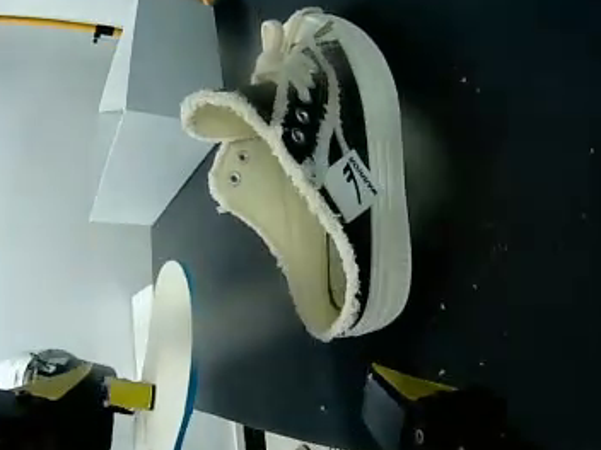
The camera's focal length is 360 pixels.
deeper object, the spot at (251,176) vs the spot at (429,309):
the spot at (251,176)
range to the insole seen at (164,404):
8.5 inches
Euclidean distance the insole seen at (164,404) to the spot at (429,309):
7.5 inches
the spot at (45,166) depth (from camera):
52.6 inches
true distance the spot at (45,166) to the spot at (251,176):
62.0 inches
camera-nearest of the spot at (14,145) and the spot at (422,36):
the spot at (422,36)
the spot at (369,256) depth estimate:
8.4 inches
